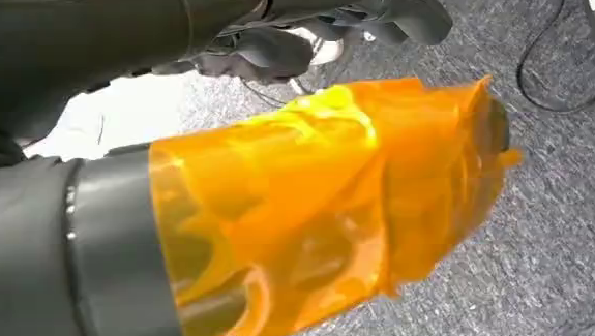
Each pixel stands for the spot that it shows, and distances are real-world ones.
Question: distance between the spot at pixel x=501, y=92 and the spot at pixel x=553, y=260? Reply in plain English.
Answer: Somewhere around 0.183 m.

Question: distance between the spot at pixel x=505, y=71 and the spot at pixel x=377, y=317? Reply in plain English.
Answer: Looks like 0.344 m.

Question: How far does the spot at pixel x=501, y=92 lie from the point of view of this shot? Reply in plain English.
Answer: The spot at pixel x=501, y=92 sits about 0.468 m away.

Question: How much farther into the scene does the spot at pixel x=377, y=317 lie than the spot at pixel x=510, y=84? Reply in plain English.
Answer: by 0.117 m

Question: At what distance from the camera does the spot at pixel x=553, y=260 appear? Reply in plain English.
Answer: Maybe 0.408 m.

